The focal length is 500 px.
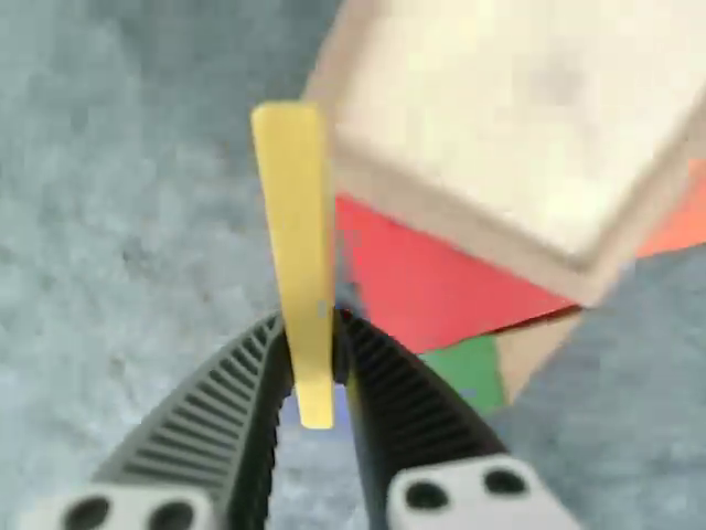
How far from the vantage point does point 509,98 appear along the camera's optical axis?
14.8cm

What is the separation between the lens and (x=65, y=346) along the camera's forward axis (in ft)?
0.65

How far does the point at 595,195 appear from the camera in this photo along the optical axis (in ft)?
0.53

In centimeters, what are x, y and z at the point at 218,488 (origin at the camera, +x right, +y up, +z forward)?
(-2.0, -3.4, 7.7)

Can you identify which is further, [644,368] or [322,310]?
[644,368]

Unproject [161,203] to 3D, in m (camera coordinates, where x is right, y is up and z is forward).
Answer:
(-0.064, 0.022, 0.169)

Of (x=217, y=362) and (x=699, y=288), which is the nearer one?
(x=217, y=362)

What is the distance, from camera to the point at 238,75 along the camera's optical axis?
15.1cm

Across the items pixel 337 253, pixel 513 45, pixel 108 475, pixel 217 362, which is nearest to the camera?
pixel 108 475

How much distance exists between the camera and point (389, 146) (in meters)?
0.16

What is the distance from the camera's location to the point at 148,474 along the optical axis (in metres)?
0.08

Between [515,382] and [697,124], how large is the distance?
0.11 m

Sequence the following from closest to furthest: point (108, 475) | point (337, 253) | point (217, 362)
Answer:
point (108, 475) < point (217, 362) < point (337, 253)

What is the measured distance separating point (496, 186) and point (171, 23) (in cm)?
10.9

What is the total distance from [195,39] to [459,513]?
0.14 metres

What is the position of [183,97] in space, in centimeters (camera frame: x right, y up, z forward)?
(-5.1, 5.2, 15.4)

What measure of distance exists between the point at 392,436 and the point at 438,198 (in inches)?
3.69

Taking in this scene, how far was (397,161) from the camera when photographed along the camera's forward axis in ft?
0.52

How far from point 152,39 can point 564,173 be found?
0.430 feet

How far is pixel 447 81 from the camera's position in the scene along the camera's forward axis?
0.481 ft

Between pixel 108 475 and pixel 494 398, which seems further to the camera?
pixel 494 398

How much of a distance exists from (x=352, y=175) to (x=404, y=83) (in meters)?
0.03

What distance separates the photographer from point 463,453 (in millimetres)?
83
